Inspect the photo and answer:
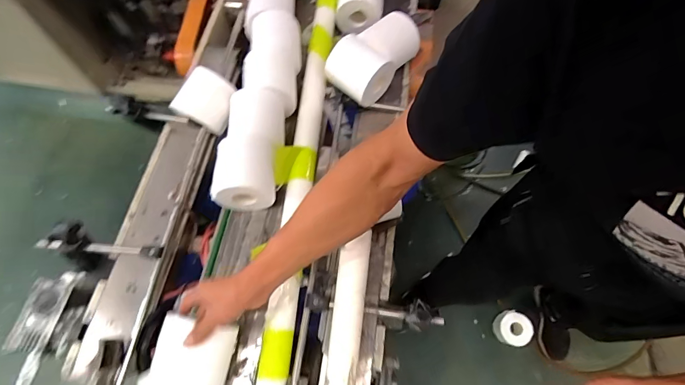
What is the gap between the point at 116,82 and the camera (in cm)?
157.7

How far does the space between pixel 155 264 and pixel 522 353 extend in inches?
49.73

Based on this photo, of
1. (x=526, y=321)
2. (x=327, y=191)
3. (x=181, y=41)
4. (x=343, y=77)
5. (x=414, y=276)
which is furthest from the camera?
(x=414, y=276)

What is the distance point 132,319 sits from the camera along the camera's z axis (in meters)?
0.61

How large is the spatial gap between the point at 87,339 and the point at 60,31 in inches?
49.40

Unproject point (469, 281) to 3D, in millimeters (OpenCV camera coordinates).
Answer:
(287, 202, 814)

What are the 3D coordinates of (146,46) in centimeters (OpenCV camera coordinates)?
(-75.7, -56.5, 139.3)

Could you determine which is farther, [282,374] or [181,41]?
[181,41]

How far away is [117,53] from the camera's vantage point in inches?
59.86

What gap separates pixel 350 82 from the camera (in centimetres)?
70.1

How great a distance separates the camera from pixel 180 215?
662 millimetres

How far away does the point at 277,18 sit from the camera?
0.75 meters

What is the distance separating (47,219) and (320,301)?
1420 millimetres

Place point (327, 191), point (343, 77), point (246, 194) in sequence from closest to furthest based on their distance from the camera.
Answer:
1. point (327, 191)
2. point (246, 194)
3. point (343, 77)

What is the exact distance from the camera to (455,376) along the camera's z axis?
4.114ft

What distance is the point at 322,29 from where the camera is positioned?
809mm

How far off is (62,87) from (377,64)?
157.8 centimetres

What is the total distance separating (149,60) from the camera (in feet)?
5.09

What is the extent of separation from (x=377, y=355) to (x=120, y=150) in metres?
1.37

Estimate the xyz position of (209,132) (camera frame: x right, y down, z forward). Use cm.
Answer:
(-27.5, -12.3, 74.3)

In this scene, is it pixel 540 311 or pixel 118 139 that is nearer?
pixel 540 311

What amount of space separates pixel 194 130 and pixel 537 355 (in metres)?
1.35

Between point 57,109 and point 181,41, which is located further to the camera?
point 57,109
